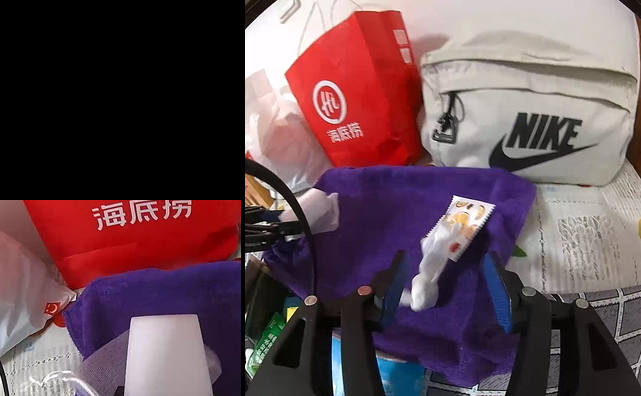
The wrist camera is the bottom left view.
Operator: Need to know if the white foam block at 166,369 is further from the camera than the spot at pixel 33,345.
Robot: No
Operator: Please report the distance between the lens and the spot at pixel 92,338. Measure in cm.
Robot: About 16.8 cm
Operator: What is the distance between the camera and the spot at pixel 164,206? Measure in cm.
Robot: About 17.7 cm
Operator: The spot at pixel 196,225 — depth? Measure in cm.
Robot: About 19.1 cm
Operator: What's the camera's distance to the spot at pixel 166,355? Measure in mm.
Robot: About 112 mm
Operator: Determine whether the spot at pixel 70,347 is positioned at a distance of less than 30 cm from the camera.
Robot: Yes
